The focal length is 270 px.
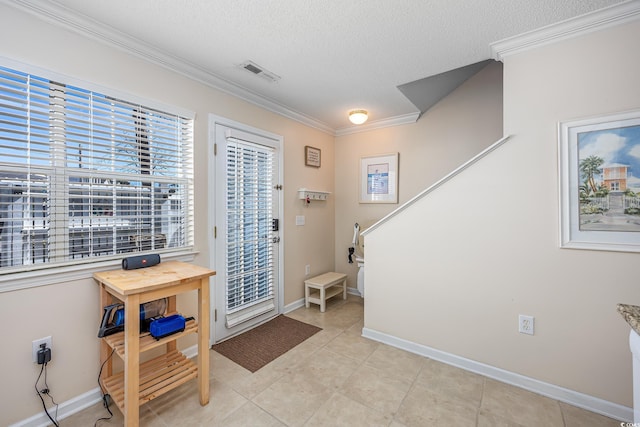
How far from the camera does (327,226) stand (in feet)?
13.2

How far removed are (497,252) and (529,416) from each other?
1018 millimetres

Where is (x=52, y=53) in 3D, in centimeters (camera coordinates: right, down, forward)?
(-163, -97, 163)

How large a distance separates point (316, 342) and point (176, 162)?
2.05 metres

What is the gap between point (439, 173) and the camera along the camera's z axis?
3.36 meters

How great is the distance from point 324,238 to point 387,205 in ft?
3.36

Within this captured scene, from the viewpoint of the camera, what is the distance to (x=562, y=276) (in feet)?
5.87

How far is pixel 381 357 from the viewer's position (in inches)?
90.2

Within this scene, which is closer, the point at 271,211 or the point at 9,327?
the point at 9,327

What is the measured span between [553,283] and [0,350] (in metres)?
3.35

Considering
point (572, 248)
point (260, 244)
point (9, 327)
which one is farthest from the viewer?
point (260, 244)

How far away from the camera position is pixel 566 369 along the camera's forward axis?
1.77m

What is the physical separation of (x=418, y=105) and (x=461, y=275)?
2093mm

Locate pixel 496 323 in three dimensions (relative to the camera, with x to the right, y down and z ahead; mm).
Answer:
(1321, 823, 2004)

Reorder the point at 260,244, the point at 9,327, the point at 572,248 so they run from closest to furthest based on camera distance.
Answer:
the point at 9,327 < the point at 572,248 < the point at 260,244

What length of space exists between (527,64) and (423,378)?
243 centimetres

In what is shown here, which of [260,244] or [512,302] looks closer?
[512,302]

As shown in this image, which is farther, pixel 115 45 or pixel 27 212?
pixel 115 45

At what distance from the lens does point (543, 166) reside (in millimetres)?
1846

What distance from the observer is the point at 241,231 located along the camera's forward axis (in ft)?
9.13

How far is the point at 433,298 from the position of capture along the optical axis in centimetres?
228

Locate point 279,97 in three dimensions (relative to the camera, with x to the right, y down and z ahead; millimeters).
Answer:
(-448, -1283, 2961)

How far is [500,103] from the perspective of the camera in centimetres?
289
